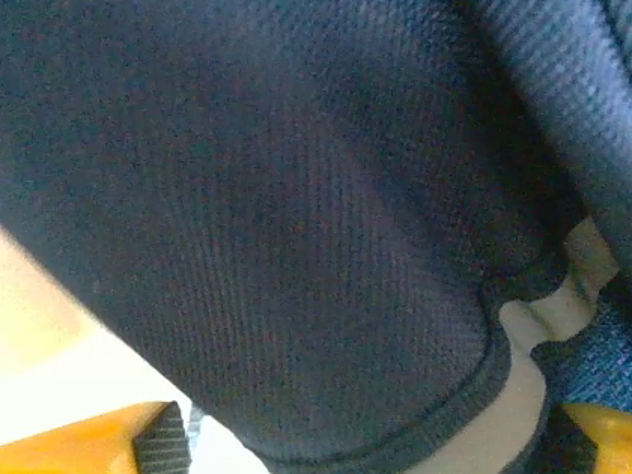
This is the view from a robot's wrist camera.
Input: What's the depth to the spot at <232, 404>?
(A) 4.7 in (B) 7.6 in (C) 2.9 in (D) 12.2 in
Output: C
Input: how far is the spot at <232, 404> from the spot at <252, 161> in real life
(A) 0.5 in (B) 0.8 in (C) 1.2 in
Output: C
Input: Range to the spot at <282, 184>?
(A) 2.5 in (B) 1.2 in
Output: A
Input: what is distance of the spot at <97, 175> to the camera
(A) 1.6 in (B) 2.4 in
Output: B
